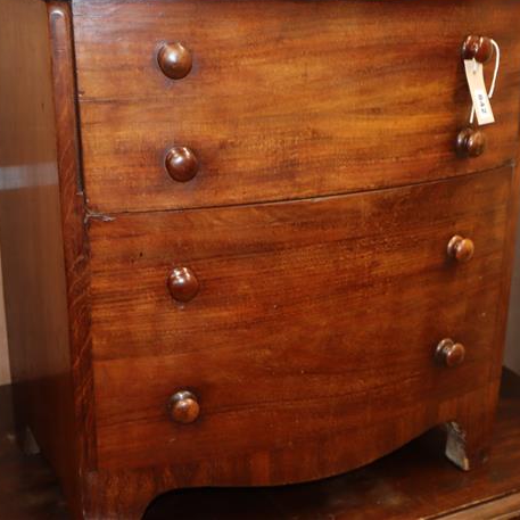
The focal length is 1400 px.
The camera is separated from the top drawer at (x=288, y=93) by 172.9 cm.
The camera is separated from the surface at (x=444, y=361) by 195.6 cm.
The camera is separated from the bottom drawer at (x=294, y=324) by 182.7 cm.
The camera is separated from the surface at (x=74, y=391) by 174.6 cm.
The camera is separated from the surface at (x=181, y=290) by 173.5 cm.
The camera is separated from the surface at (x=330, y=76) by 174.6 cm.
